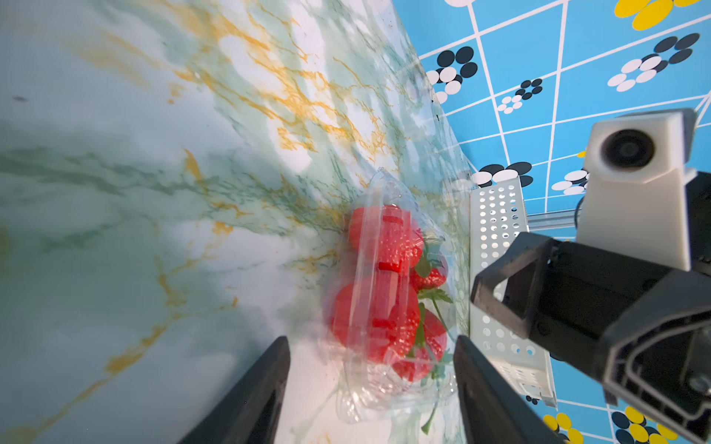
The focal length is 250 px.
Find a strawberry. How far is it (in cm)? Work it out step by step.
Pixel: (393, 313)
Edges: (335, 305), (417, 325)
Span in the image = √((417 − 335)² + (325 − 305)²) = 84 px
Physical span ≈ 4.4 cm
Depth = focal length × physical span ÷ span in the image = 250 × 4.4 ÷ 84 = 13.1 cm
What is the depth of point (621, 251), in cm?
14.6
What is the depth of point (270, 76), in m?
0.117
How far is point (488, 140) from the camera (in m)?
0.499
